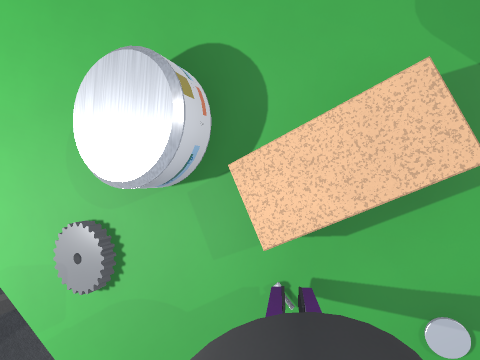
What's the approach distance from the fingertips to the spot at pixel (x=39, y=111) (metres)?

0.093 m in the pointing direction.

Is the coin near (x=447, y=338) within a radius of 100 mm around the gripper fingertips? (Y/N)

Y

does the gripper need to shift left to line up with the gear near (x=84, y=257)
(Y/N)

Y

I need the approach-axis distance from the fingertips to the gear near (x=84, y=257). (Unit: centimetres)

About 5.0 cm, forward only.

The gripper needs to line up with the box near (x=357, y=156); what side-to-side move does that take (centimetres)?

Best guess: 2.7 cm right.

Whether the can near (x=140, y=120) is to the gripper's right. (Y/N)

N

